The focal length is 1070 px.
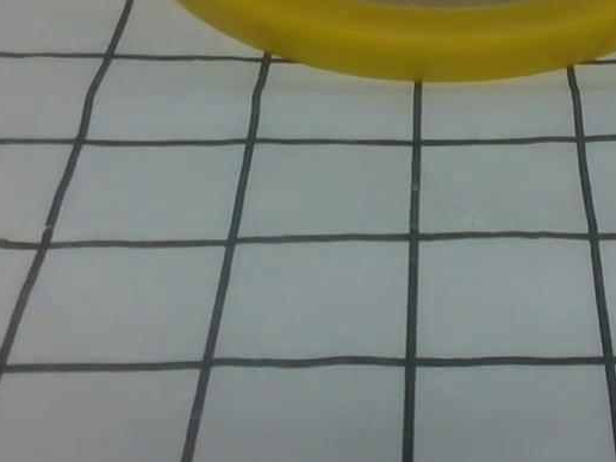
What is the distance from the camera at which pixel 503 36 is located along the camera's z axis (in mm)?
318

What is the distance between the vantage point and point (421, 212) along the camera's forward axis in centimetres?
28.8

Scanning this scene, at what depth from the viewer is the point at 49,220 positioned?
298mm

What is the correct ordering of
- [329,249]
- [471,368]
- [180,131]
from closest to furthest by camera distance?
[471,368] → [329,249] → [180,131]

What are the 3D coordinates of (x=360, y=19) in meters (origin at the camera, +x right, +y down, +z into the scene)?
(0.016, -0.064, 0.326)

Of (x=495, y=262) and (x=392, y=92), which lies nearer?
(x=495, y=262)

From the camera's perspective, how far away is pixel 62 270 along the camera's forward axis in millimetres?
286

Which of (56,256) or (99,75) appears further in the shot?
(99,75)

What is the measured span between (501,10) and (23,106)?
14.4 centimetres

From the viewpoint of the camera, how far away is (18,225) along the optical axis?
298mm

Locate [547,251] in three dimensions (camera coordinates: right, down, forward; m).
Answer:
(0.062, 0.006, 0.274)

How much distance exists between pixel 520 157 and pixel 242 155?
0.258ft

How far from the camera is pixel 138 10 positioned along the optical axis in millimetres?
362

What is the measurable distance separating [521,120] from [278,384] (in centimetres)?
11.2

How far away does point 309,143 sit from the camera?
31.1cm

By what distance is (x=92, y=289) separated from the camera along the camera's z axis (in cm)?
28.0

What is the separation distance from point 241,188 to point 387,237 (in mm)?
45

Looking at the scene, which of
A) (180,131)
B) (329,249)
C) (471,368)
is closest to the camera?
(471,368)

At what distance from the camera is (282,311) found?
0.884 ft

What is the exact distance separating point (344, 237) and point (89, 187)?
72mm

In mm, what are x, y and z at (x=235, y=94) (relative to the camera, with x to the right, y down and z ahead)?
(-21, -41, 329)

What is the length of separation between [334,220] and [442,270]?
0.112 feet
